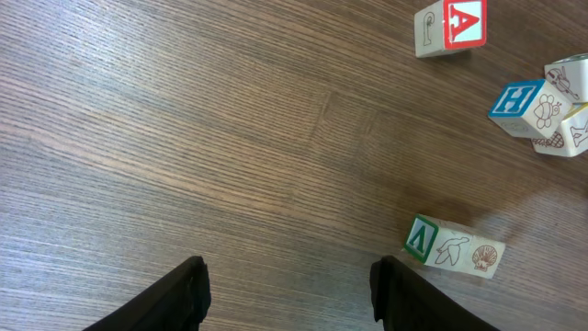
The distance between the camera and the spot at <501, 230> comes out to 25.4cm.
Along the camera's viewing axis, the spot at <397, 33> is 20.7cm out.
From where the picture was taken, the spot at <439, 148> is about 22.9cm away.
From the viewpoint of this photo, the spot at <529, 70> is 23.0cm away.
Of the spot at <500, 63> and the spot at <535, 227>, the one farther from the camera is the spot at <535, 227>.
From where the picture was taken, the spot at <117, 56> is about 18.2cm away.
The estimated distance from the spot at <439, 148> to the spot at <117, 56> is 23.2cm.
